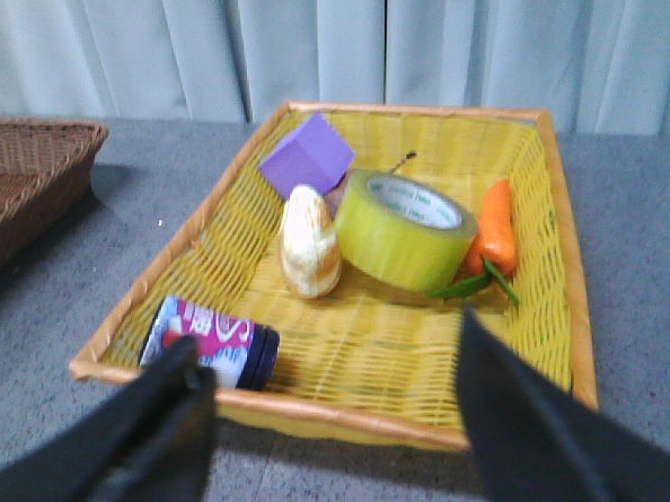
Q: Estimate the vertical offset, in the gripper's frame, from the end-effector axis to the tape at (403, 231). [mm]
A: 81 mm down
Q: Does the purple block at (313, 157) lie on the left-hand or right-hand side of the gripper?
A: Left
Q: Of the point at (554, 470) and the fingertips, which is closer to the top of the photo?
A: The fingertips
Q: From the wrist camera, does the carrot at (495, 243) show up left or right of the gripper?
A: Right
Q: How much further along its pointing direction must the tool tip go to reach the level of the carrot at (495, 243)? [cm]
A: 30.8 cm
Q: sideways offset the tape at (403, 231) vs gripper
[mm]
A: 56 mm right
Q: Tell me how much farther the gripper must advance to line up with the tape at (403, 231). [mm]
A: 279 mm
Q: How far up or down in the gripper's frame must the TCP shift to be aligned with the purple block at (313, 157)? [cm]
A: 5.5 cm down
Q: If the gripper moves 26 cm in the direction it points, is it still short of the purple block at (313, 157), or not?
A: Yes
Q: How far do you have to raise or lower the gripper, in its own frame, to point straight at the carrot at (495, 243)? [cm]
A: 10.2 cm down
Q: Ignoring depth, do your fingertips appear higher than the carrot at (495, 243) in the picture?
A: No
